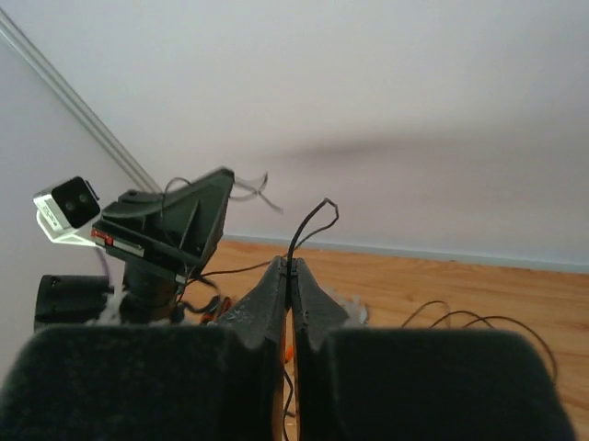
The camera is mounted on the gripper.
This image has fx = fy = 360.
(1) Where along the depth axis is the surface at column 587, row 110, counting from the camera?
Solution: Close to 39.4 centimeters.
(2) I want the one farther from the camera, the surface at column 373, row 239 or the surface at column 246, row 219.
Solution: The surface at column 246, row 219, by depth.
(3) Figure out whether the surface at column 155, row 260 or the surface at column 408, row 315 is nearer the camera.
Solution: Pretty sure it's the surface at column 155, row 260.
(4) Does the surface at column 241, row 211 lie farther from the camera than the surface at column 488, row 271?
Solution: yes
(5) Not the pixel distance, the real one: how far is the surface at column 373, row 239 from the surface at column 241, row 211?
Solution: 34.3 centimeters
